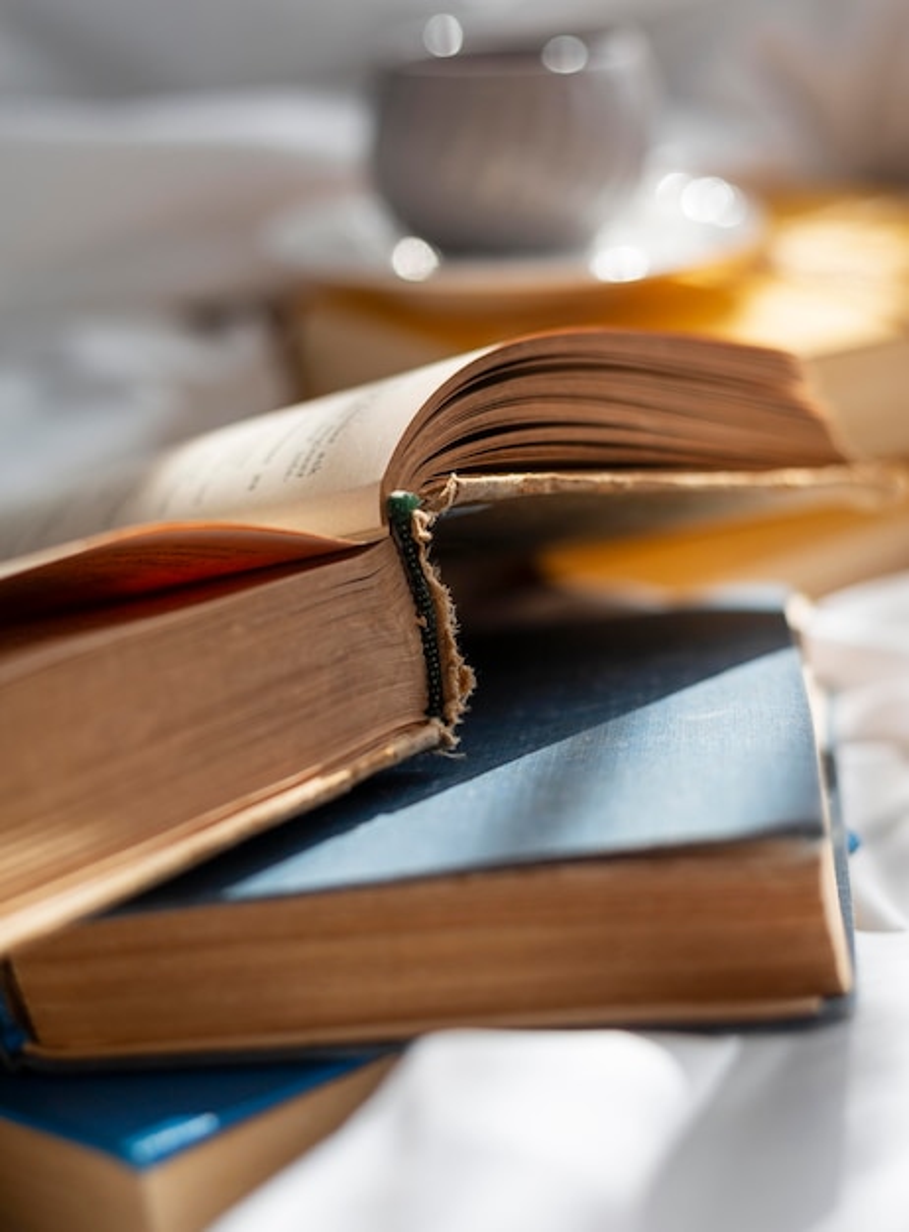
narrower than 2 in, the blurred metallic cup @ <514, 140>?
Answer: No.
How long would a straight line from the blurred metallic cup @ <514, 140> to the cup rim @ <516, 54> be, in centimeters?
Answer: roughly 2.8 cm
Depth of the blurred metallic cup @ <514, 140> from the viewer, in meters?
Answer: The depth is 0.728 m.
